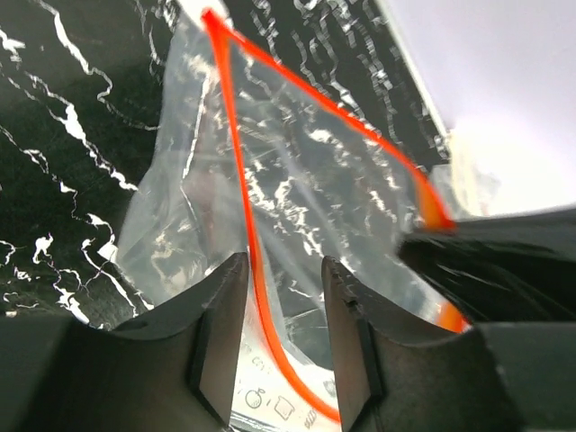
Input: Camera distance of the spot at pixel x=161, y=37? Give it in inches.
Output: Around 12.6 inches.
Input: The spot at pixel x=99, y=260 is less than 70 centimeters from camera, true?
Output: Yep
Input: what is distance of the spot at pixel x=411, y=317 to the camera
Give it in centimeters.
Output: Roughly 8.4 centimeters.
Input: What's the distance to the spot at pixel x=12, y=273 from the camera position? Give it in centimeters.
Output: Maybe 26.2 centimeters.
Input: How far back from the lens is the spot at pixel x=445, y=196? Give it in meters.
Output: Its depth is about 0.430 meters.
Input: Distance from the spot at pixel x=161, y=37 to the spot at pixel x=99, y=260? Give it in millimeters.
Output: Close to 208 millimeters.
